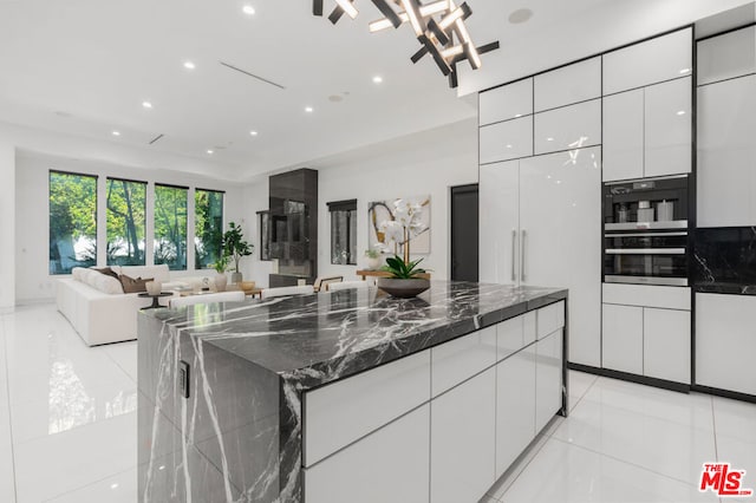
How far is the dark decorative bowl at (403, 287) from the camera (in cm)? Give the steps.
Endpoints: (377, 286), (430, 286)
Real span ≈ 29.6 cm
Span in the image = 430 − 377 = 53 px
Focal length ≈ 360 px
Depth = focal length × real span / span in the image = 360 × 29.6 / 53 = 201.1 cm
